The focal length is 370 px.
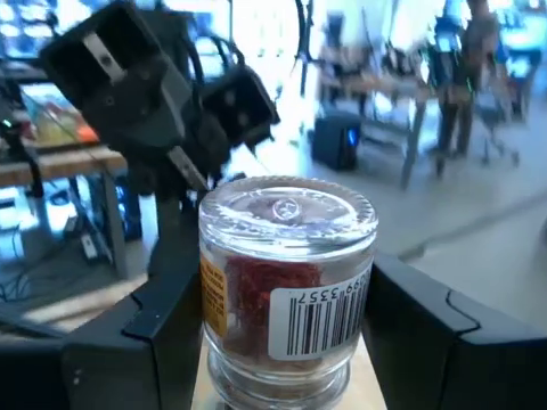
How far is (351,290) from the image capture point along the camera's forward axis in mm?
77

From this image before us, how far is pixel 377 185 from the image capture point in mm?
3568

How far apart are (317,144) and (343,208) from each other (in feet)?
12.996

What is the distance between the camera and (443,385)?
6.4cm

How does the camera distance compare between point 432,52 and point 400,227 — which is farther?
point 432,52

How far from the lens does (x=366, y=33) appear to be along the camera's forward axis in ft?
12.305

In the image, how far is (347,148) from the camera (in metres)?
3.761

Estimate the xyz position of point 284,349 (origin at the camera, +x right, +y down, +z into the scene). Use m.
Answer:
(0.002, 0.030, 0.078)

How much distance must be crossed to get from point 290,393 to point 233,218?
0.041 meters

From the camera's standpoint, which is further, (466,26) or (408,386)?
(466,26)

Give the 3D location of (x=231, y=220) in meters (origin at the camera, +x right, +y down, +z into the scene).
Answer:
(-0.009, 0.003, 0.079)

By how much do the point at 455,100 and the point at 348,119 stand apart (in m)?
1.263

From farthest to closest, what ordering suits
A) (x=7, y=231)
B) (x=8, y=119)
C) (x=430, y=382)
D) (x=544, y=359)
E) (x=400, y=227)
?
(x=400, y=227)
(x=7, y=231)
(x=8, y=119)
(x=430, y=382)
(x=544, y=359)

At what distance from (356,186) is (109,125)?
11.249 ft

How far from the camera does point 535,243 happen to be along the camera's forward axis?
9.101 feet

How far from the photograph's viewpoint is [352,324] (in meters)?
0.083

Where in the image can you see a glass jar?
(286, 285)

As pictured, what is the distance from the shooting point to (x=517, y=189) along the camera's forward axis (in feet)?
11.987
